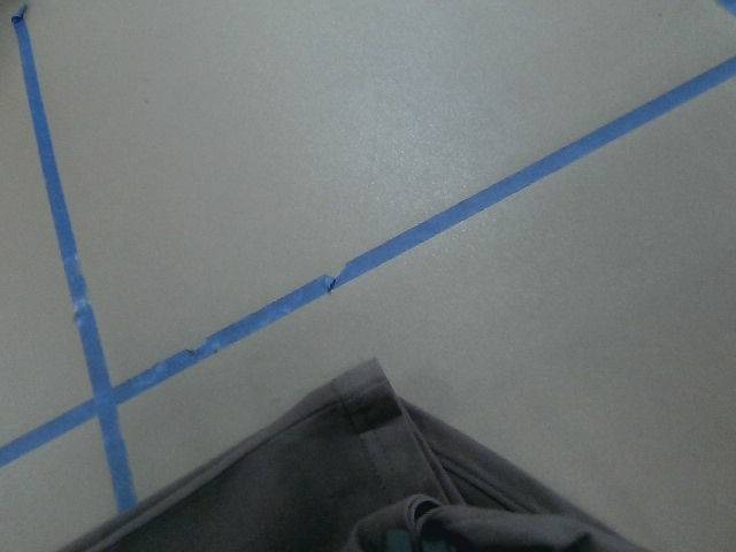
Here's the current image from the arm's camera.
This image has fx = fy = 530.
**Question:** What's the camera's distance to the spot at pixel (501, 501)? Measure in mm. No need to be exact.
**Answer:** The camera is 209 millimetres from the spot at pixel (501, 501).

**Question:** Is the camera closer to the spot at pixel (602, 510) than to the spot at pixel (40, 370)? Reply YES or NO.
**Answer:** YES

**Question:** What's the depth of the spot at pixel (184, 389) in this frame? Measure in mm. No need to be exact.
**Answer:** The depth is 258 millimetres.

